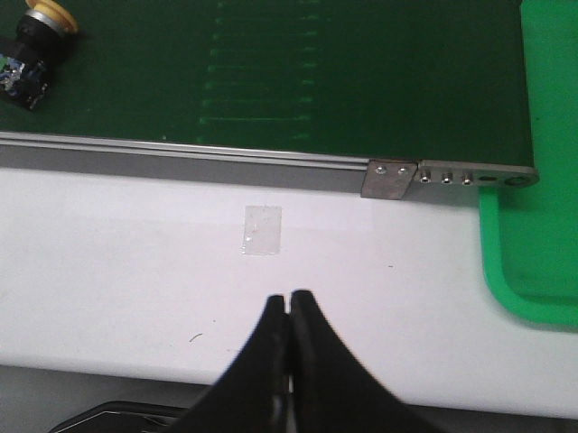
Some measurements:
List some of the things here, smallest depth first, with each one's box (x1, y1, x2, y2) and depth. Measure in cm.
dark green metal panel: [0, 0, 533, 166], 32.0 cm
green plastic tray: [480, 0, 578, 326], 34.5 cm

